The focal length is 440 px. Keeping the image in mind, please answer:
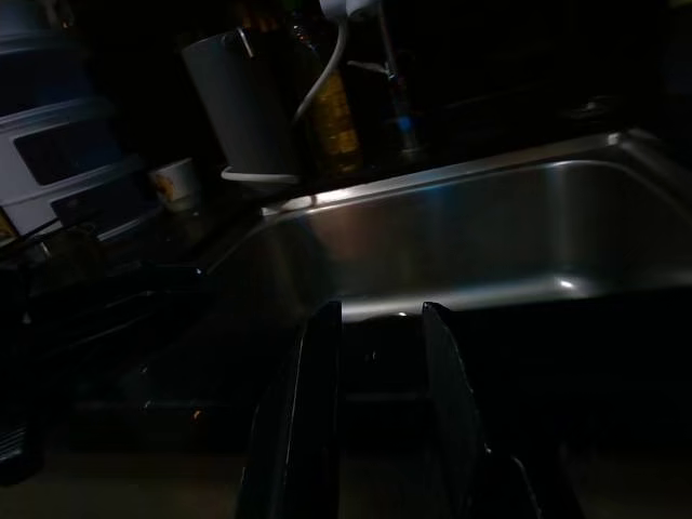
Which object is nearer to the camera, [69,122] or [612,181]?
[612,181]

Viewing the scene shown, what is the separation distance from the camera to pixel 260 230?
2.171 ft

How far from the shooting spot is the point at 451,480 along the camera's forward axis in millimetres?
73

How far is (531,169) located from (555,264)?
0.412 ft

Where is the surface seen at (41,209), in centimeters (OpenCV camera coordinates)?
(-48.0, -7.0, 67.4)

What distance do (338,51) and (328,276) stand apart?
0.32m

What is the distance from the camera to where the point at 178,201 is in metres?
0.78

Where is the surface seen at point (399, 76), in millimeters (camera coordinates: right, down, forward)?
(71, -249, 609)

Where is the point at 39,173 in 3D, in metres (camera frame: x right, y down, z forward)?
(-0.481, -0.125, 0.670)

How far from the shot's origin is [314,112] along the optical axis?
69.7 centimetres

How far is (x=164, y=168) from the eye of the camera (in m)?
0.76

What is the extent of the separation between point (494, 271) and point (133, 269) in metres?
0.50

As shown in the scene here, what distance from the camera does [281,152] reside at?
0.69 m

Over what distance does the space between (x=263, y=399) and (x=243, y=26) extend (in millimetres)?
661

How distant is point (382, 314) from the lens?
2.142ft

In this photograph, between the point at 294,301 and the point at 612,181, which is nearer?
the point at 612,181

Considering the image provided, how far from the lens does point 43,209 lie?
0.68 m

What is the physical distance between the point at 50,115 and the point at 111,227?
0.19m

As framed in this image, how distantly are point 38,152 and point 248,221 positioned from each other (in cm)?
34.2

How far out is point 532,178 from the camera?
0.54m
